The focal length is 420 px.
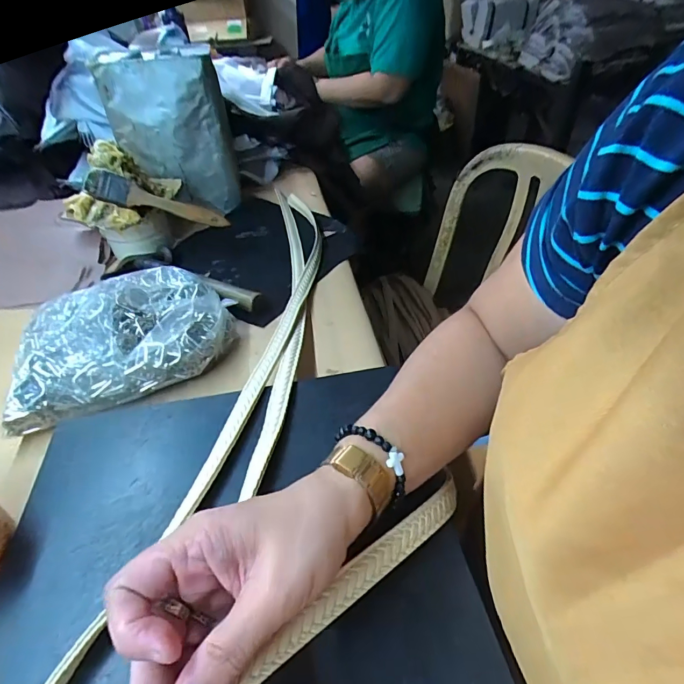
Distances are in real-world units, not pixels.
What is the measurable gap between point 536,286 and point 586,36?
1.763 meters

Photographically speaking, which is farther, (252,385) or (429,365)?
(252,385)

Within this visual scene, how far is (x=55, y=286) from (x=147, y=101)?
290 millimetres

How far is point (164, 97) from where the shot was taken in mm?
557

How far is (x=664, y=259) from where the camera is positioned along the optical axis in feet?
0.528

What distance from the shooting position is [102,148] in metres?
0.536

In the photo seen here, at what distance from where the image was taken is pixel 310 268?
0.546 m

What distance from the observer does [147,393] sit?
0.397 m

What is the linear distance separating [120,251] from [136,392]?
0.295 metres

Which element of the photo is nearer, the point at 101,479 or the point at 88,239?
the point at 101,479

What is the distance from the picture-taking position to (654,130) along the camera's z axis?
0.167 metres

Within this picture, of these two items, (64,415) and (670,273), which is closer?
(670,273)

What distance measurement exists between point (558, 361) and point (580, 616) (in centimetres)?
10.5

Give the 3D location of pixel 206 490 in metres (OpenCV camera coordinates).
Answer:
(-0.098, 0.107, 0.305)

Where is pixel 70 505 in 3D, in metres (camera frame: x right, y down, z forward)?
(-0.204, 0.123, 0.316)

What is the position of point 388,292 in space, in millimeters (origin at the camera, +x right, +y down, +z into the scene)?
(116, -123, 1054)

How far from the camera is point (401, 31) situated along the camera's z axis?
0.918 meters

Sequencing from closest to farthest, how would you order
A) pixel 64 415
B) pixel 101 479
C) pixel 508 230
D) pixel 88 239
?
pixel 101 479 → pixel 64 415 → pixel 88 239 → pixel 508 230

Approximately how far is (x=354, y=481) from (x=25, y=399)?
313 mm

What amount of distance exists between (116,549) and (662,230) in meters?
0.356

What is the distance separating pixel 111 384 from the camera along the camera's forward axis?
1.250 feet

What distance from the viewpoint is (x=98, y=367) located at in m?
0.377

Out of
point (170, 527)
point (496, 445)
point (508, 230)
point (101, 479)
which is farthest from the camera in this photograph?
point (508, 230)
